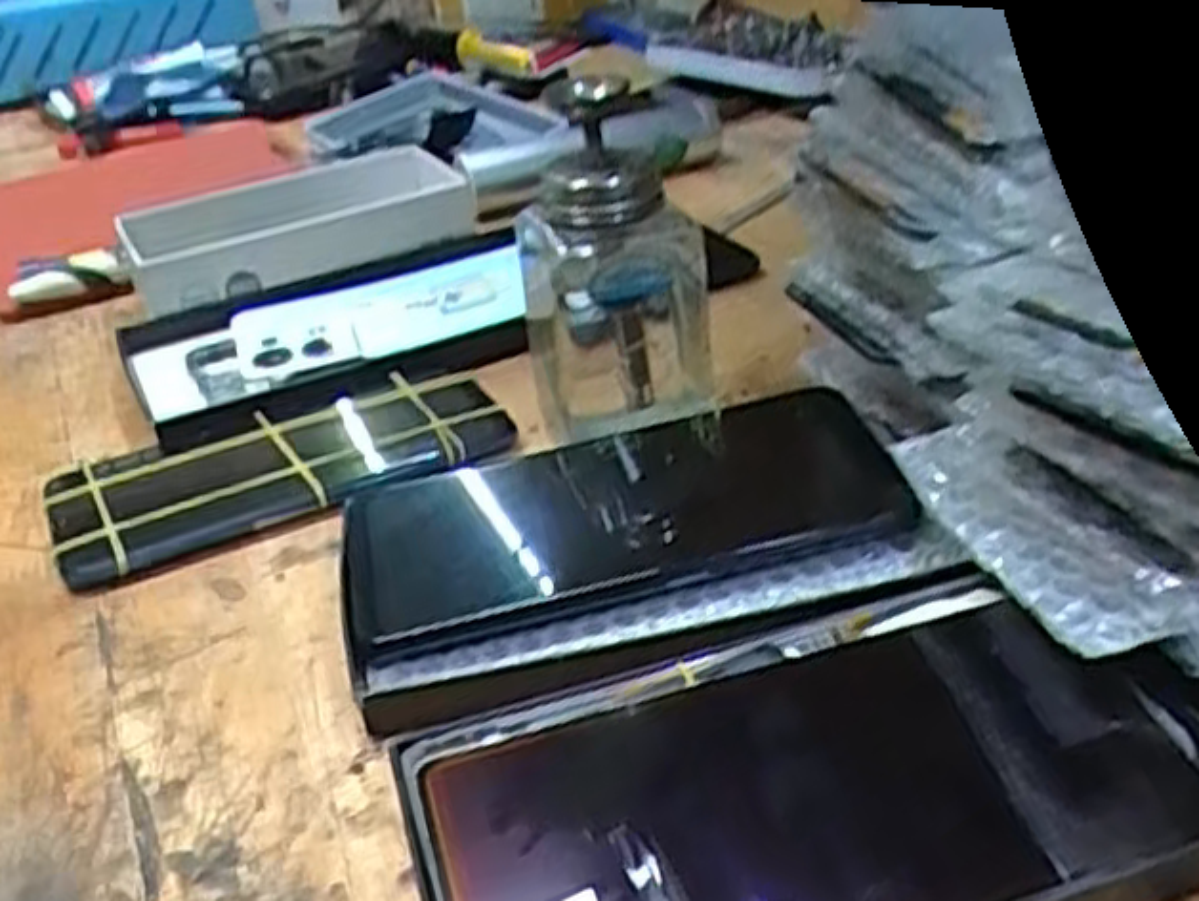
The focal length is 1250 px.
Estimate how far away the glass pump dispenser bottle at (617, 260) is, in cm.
42.3
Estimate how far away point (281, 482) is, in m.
0.438
